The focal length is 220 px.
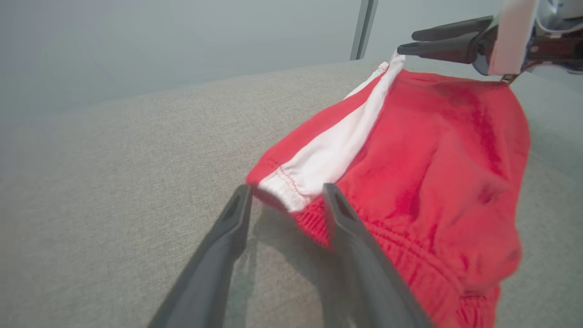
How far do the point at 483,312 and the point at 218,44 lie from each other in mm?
639

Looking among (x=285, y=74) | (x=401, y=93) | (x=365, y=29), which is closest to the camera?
(x=401, y=93)

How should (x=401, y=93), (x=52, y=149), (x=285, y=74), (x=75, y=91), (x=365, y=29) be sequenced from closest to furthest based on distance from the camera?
(x=52, y=149) → (x=401, y=93) → (x=285, y=74) → (x=75, y=91) → (x=365, y=29)

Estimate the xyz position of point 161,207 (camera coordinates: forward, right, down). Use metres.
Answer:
(0.144, -0.084, 0.022)

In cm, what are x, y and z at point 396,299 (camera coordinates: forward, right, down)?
(5.7, 2.7, 3.3)

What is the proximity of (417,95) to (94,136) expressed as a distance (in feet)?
1.048

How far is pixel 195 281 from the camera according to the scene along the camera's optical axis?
60 millimetres

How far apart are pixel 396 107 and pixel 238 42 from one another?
487mm

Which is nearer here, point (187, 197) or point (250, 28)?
point (187, 197)

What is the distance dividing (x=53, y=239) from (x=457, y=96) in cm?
34.7

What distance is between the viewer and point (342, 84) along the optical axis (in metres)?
0.300

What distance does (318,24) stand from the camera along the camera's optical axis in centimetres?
61.2

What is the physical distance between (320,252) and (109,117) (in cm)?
24.6

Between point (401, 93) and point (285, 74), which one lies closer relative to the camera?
point (401, 93)

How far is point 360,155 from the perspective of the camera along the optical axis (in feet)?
0.515

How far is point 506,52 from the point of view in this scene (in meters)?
0.174

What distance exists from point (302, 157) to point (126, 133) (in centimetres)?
17.3

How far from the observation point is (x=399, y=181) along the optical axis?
14.5cm

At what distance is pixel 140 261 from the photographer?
0.391ft

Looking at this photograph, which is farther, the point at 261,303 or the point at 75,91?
the point at 75,91

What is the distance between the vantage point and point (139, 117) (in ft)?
0.737

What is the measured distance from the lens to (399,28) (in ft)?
2.419

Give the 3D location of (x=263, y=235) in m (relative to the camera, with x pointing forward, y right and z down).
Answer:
(0.135, -0.017, 0.038)
